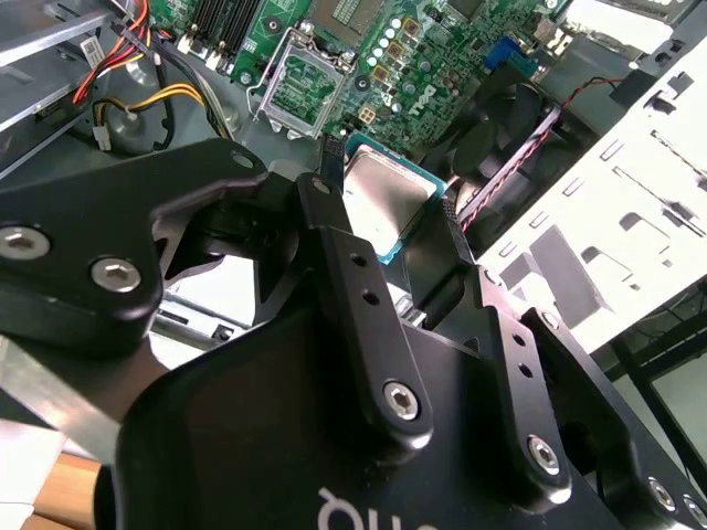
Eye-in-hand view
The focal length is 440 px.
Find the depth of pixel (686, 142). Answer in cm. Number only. 36.9
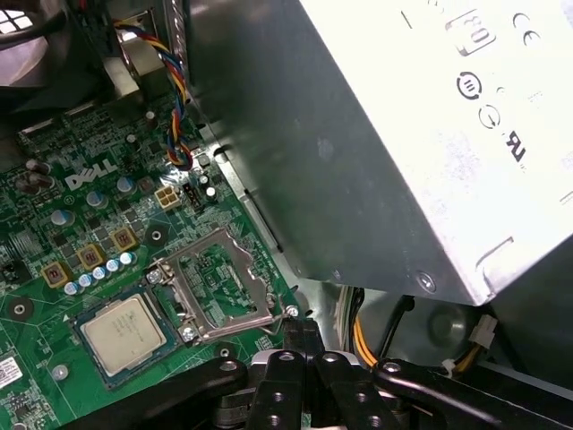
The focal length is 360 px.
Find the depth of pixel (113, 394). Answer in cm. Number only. 18.2
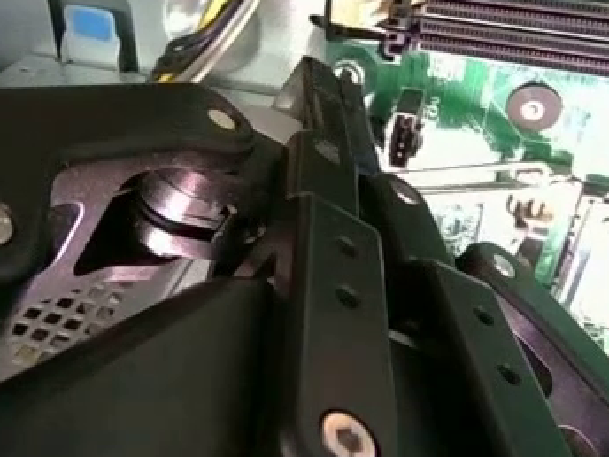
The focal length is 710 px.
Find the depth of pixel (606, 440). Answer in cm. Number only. 10.8
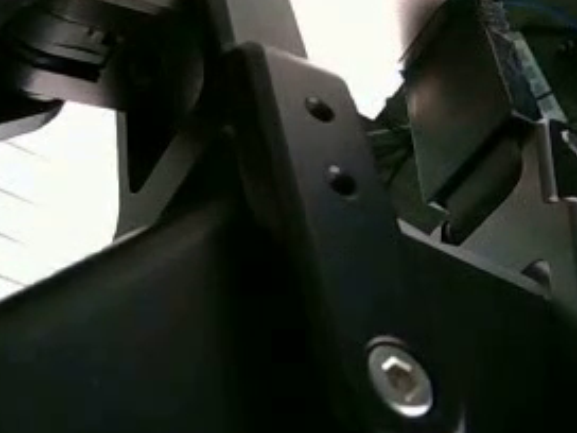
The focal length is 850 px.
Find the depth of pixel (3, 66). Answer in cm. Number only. 10.6
